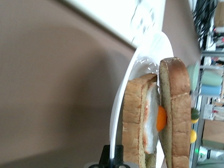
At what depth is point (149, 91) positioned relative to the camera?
179 mm

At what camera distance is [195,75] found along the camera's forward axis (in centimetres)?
69.6

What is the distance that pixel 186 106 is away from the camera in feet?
0.53

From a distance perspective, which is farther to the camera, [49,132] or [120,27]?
[120,27]

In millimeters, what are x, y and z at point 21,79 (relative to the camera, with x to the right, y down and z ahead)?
(-79, -4, 156)

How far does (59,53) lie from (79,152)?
0.13 meters

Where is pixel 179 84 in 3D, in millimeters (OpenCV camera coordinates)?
(67, 0, 164)

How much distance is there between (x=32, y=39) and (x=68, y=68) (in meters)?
0.05

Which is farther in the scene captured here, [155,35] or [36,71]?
[155,35]

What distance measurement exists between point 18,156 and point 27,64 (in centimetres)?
8.4

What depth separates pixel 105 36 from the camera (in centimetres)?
25.1

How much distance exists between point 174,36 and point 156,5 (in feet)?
0.66

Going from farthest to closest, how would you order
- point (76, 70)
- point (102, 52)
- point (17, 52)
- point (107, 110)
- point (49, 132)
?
point (107, 110) > point (102, 52) > point (76, 70) > point (49, 132) > point (17, 52)

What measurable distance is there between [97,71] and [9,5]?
12.5 cm

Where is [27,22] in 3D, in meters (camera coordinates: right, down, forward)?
(-0.074, -0.054, 0.156)

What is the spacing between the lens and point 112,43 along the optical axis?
0.873 feet

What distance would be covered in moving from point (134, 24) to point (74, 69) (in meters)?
0.16

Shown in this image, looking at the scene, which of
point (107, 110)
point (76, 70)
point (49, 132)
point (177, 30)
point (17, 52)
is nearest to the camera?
point (17, 52)

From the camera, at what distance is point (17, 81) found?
0.500 feet

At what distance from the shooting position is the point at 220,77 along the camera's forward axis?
3.050ft

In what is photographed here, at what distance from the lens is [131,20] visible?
0.30 m

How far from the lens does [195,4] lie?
2.717 feet

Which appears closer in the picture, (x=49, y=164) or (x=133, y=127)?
(x=133, y=127)
